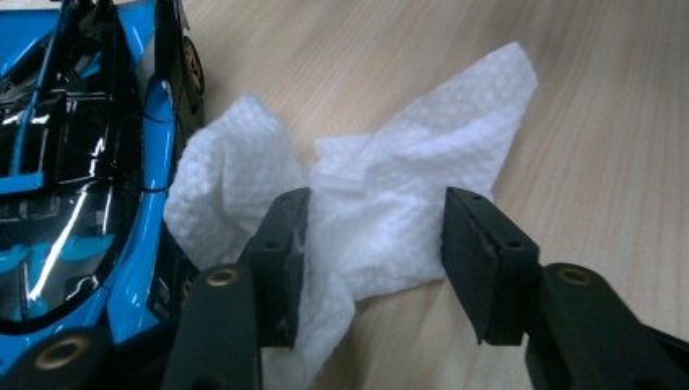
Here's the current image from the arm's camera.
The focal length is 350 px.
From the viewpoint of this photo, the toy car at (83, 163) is 8.9 centimeters away.
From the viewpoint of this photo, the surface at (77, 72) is 10.3 centimeters away.
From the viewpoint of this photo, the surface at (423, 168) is 10.1 centimeters away.
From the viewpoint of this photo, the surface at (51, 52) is 10.3 centimeters away.
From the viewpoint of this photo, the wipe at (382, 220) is 9.7 centimeters away.
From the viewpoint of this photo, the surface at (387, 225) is 9.7 centimeters away.
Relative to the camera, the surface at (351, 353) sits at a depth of 10.1 centimeters.
